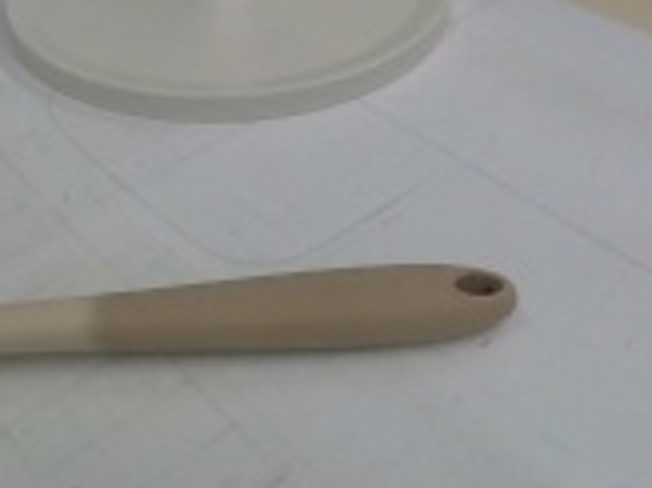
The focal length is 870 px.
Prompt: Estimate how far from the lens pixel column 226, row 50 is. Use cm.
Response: About 35.1 cm from the camera.

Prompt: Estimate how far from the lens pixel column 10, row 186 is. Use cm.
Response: About 30.0 cm from the camera.

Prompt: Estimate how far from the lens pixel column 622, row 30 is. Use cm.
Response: About 39.1 cm from the camera.

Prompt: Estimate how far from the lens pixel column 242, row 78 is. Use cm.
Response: About 33.6 cm from the camera.

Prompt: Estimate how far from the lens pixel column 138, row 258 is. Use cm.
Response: About 27.7 cm from the camera.

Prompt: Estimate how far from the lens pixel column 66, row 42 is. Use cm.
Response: About 35.2 cm from the camera.

